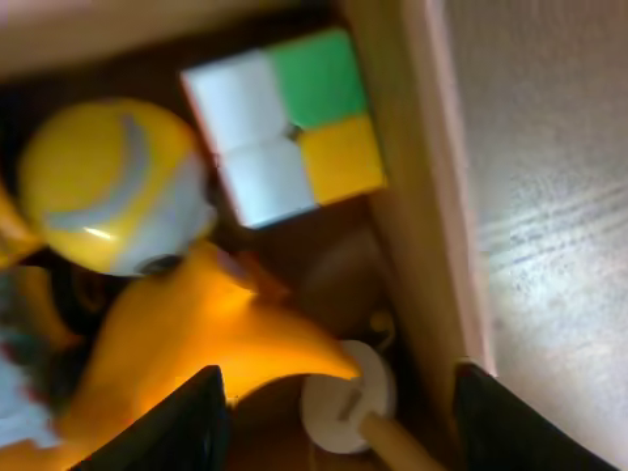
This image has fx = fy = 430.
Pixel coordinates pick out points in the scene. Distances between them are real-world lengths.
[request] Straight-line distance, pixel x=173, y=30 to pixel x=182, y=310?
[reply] I'd say 3.5 inches.
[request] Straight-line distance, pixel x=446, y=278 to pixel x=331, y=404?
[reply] I'd say 4.4 inches.
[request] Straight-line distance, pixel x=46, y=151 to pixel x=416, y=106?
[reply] I'd say 4.1 inches.
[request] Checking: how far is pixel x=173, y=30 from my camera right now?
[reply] It's 5.4 inches away.
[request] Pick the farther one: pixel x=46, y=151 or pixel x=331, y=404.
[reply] Pixel x=331, y=404 is the farther one.
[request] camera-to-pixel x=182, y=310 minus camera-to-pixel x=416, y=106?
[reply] The gap is 1.6 inches.
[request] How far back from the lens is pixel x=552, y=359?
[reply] Close to 9.6 inches.
